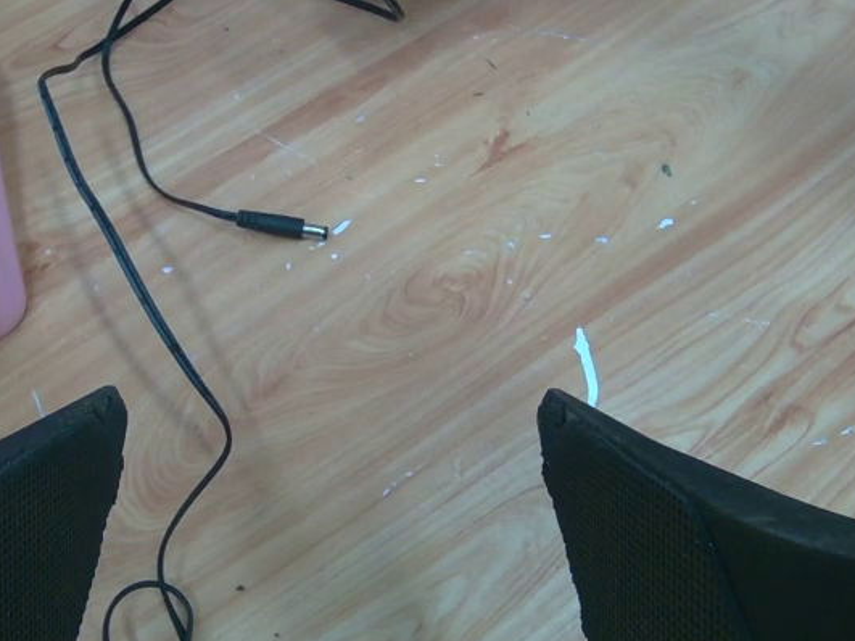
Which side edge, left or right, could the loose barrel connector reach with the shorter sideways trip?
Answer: left
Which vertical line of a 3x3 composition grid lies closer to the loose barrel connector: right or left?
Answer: left
